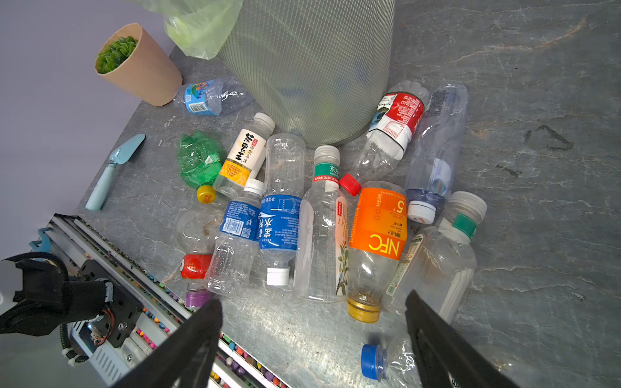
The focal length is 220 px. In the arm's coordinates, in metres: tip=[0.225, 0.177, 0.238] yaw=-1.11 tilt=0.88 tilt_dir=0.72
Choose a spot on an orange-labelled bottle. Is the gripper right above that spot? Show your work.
Orange-labelled bottle: at (377, 228)
Where the gripper would land: (359, 289)
Error right in the picture ≈ 0.030 m
Error up in the picture ≈ 0.065 m
Picture right, in the arm's axes = (cos(yaw), sin(yaw)) = (cos(-1.11), sin(-1.11)) = (0.445, -0.896)
Picture up, in the arm's axes = (-sin(yaw), cos(yaw)) = (0.896, 0.445)
Move = error right * picture right + error up * picture up = 0.030 * (0.445, -0.896) + 0.065 * (0.896, 0.445) = (0.072, 0.002) m
New position = tip + move = (0.225, 0.177) + (0.072, 0.002) = (0.297, 0.179) m
Length of the move = sqrt(0.072^2 + 0.002^2) = 0.072 m
Lined up (within 0.02 m)? 0.072 >= 0.02, so no
